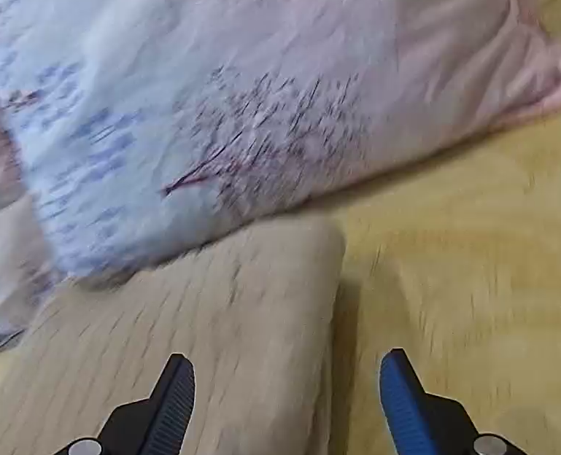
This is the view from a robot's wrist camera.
measured depth of the spot at column 385, row 302	22cm
closer to camera (the spot at column 286, row 92 vs the spot at column 22, row 108)	the spot at column 286, row 92
the spot at column 403, row 194 depth from viewpoint	27cm
